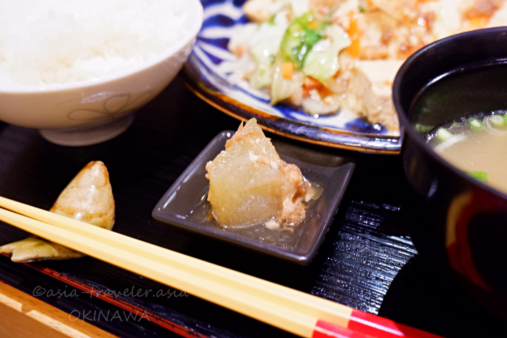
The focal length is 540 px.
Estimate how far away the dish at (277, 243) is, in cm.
22.7
